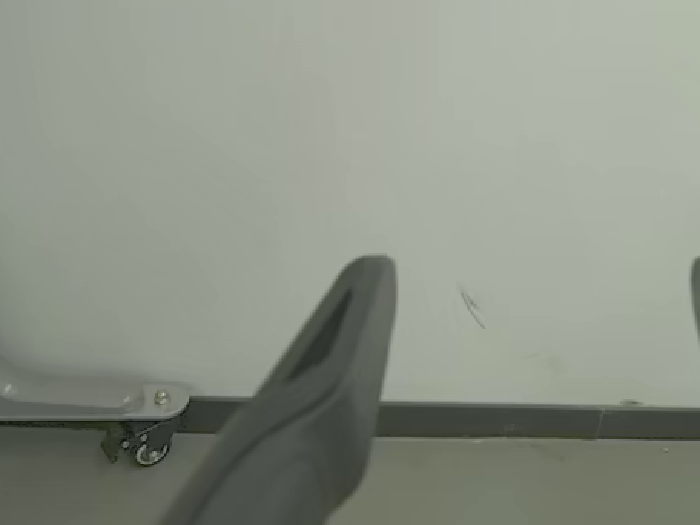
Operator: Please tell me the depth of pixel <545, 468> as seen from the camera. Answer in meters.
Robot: 0.802 m.
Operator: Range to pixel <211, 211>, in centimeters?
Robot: 74.6 cm.
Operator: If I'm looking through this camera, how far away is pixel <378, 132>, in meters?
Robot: Looks like 0.687 m.
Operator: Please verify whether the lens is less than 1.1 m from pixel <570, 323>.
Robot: Yes
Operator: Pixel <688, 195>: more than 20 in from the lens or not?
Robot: Yes
